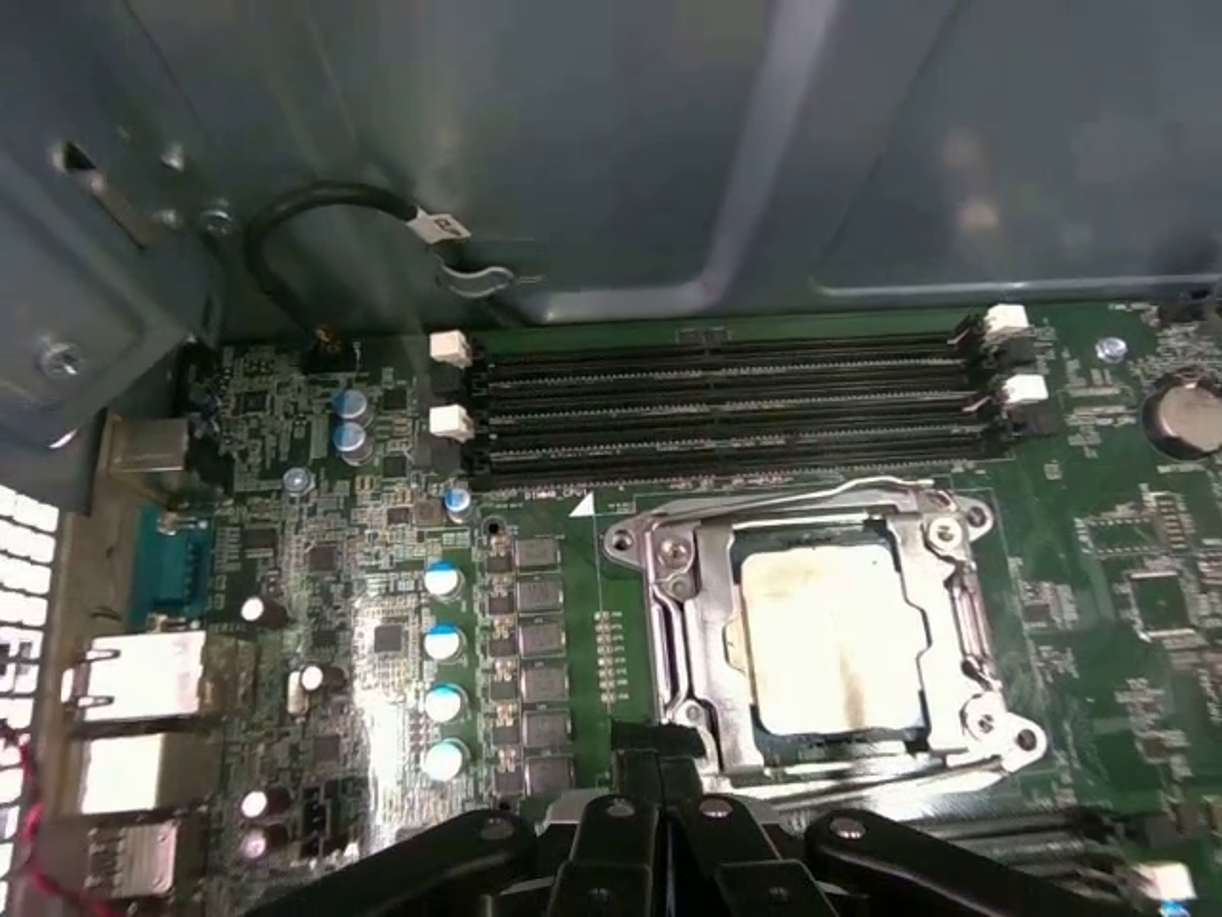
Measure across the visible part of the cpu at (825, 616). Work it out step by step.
Real size ≈ 4.5 cm
Edge pixels: (820, 543), (834, 732)
Apparent size = sqrt((834 - 820)^2 + (732 - 543)^2) = 190 px
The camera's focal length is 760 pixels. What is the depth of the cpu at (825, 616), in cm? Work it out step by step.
Distance from the camera = focal length * real size / apparent size = 760 * 4.5 / 190 = 18.0 cm
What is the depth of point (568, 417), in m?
0.20
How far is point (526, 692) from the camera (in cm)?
17.7
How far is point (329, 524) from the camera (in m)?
0.19
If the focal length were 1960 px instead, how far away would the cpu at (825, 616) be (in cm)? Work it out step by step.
Distance from the camera = focal length * real size / apparent size = 1960 * 4.5 / 190 = 46.4 cm
